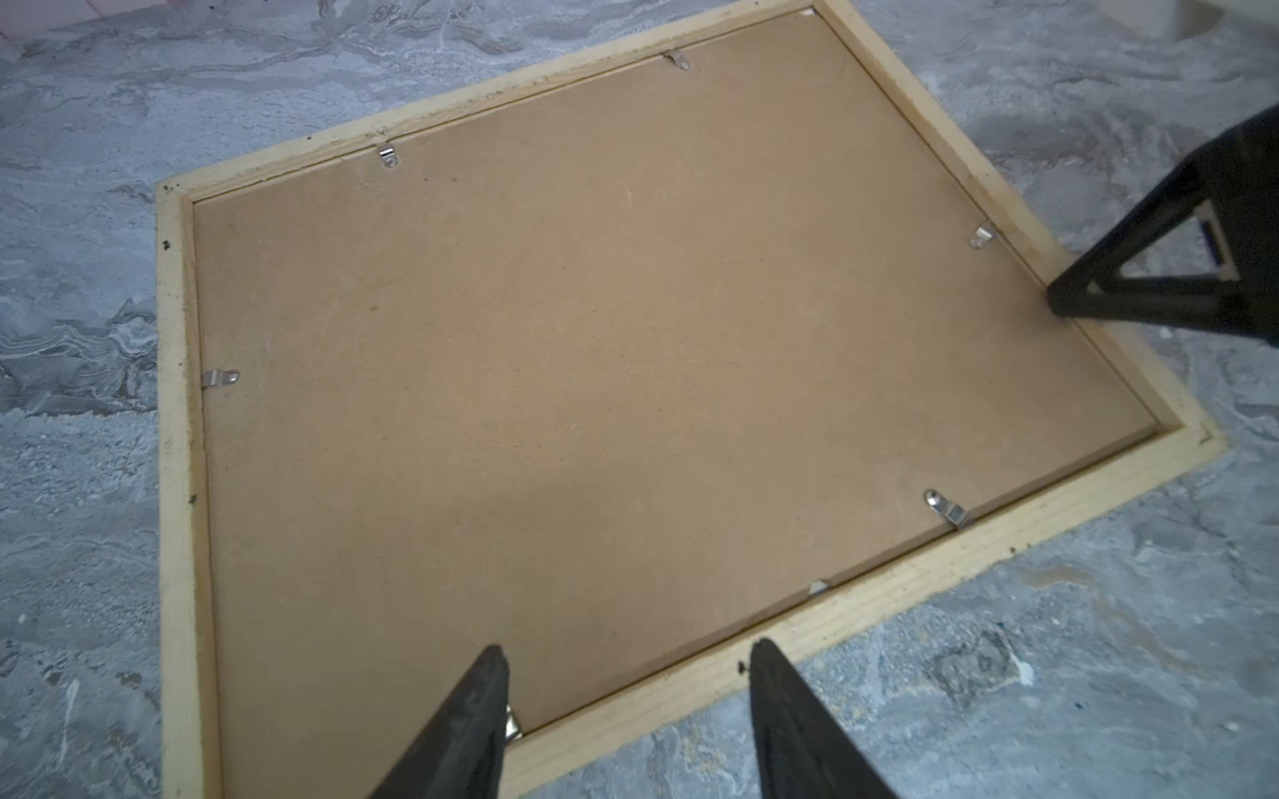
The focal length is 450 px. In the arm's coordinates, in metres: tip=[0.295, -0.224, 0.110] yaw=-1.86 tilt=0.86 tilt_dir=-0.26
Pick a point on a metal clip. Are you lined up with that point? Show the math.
Metal clip: pixel (939, 503)
Where the gripper would land if lowered straight down: (630, 643)
Gap right in the picture ≈ 0.134 m
Gap up in the picture ≈ 0.050 m
Picture right, in the arm's axes = (cos(yaw), sin(yaw)) = (cos(-1.86), sin(-1.86)) = (-0.285, -0.958)
Picture up, in the arm's axes = (-sin(yaw), cos(yaw)) = (0.958, -0.285)
Move = gap right · picture right + gap up · picture up = 0.134 · (-0.285, -0.958) + 0.050 · (0.958, -0.285) = (0.010, -0.143) m
New position = tip + move = (0.295, -0.224) + (0.010, -0.143) = (0.305, -0.367) m
Distance to move = √(0.010² + (-0.143)²) = 0.143 m
Lined up (within 0.02 m)? 0.143 ≥ 0.02, so no
